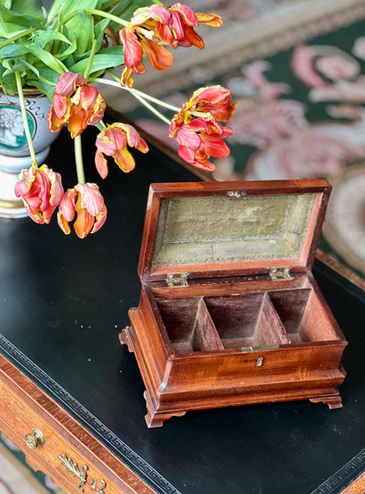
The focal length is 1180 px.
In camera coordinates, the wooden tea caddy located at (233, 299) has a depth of 1.46 m.
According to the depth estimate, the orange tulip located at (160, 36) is 1.22 m from the camera.
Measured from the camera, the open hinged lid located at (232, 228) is 1.46 m away.
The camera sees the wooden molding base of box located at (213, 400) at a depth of 1.38 m.
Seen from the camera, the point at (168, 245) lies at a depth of 1.44 m.
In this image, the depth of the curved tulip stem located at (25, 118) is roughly 1.34 m.
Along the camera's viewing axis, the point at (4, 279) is 1.53 m out.
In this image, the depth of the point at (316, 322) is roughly 1.46 m.
